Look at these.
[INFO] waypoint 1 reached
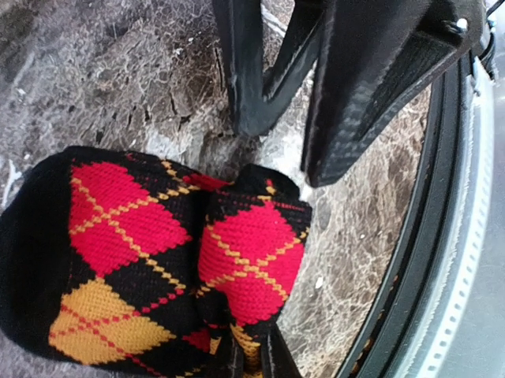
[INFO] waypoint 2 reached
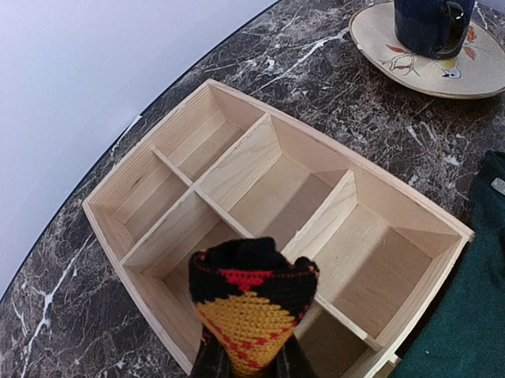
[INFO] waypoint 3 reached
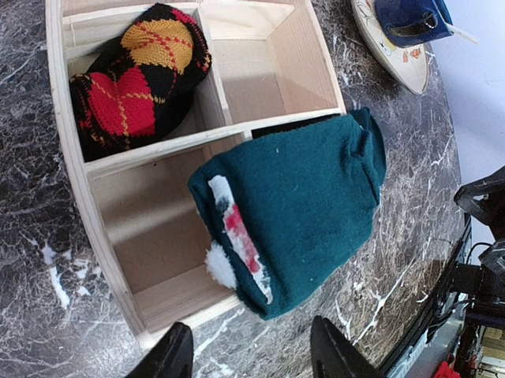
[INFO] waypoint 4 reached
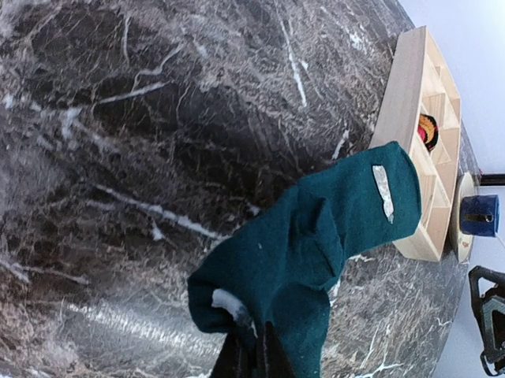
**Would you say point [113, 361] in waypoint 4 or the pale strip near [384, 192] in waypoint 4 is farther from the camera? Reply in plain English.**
The farther one is the pale strip near [384, 192] in waypoint 4.

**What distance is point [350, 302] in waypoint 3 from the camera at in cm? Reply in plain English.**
I'd estimate 25.2 cm.

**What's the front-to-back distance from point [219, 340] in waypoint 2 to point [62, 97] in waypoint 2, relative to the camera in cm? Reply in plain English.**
18.1 cm.

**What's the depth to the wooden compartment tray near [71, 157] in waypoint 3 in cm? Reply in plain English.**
About 8.5 cm from the camera.

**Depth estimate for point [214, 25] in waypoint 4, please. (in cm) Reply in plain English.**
Estimated at 17.9 cm.

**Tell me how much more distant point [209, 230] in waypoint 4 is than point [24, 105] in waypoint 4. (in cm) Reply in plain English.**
Estimated 6.2 cm.

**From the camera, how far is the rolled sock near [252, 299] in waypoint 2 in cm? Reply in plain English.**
The camera is 6.6 cm from the rolled sock near [252, 299] in waypoint 2.

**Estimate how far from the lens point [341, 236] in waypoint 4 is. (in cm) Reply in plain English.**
The camera is 19.0 cm from point [341, 236] in waypoint 4.

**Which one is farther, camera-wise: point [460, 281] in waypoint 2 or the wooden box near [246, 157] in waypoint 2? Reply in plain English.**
the wooden box near [246, 157] in waypoint 2

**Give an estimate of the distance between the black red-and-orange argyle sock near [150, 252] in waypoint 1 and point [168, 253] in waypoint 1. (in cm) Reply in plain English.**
About 0.6 cm.

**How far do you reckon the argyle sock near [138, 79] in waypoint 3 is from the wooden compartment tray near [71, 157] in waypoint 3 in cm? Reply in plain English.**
Approximately 4.6 cm.

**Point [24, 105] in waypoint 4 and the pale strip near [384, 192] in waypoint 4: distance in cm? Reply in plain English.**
Best guess: 26.2 cm.

